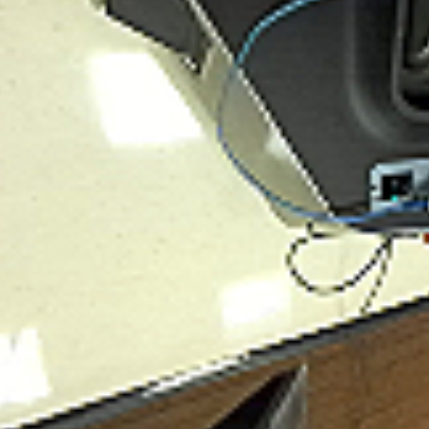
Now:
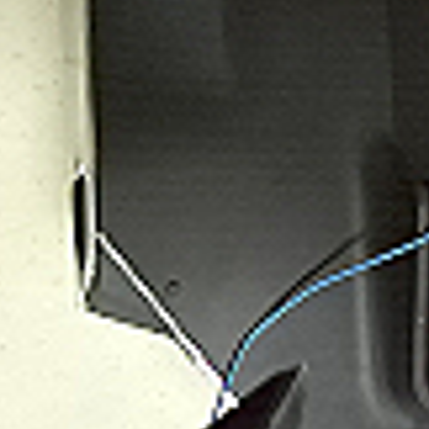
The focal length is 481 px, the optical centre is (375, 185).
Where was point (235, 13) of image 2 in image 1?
out of view
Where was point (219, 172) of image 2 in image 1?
out of view
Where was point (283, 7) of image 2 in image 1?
out of view
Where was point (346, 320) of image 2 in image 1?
[338, 31]
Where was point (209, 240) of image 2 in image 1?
out of view
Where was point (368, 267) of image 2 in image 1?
out of view
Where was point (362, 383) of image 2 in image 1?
[348, 87]
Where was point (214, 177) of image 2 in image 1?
out of view
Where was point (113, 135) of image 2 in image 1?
out of view
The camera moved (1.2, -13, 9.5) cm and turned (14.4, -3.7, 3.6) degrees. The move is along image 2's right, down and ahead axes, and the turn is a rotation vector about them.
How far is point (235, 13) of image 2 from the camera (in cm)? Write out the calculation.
In image 1: out of view, so can't triangulate
Estimated depth ≈ 35.2 cm
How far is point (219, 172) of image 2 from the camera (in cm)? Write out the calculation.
In image 1: out of view, so can't triangulate
Estimated depth ≈ 34.6 cm
